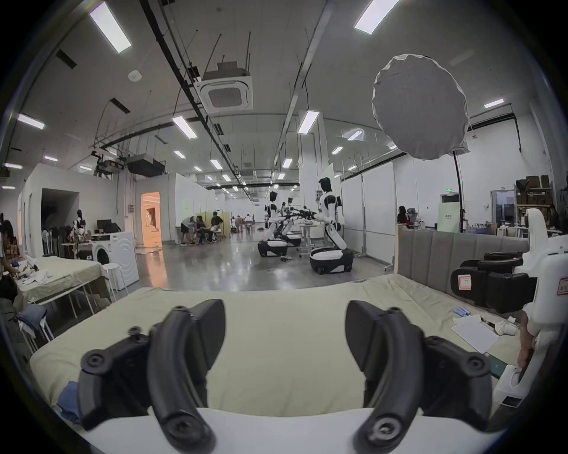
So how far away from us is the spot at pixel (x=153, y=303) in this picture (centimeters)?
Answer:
Looks like 73.5 centimeters.
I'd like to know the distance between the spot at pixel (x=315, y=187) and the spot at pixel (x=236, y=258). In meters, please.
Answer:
It's about 3.932 meters.
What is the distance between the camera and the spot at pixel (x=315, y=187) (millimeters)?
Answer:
Estimated at 6177 millimeters.
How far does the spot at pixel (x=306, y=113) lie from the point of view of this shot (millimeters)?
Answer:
Roughly 3462 millimeters from the viewpoint.
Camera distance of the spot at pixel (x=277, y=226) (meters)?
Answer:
About 4.188 meters.
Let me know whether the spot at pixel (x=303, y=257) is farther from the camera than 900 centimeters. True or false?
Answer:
false
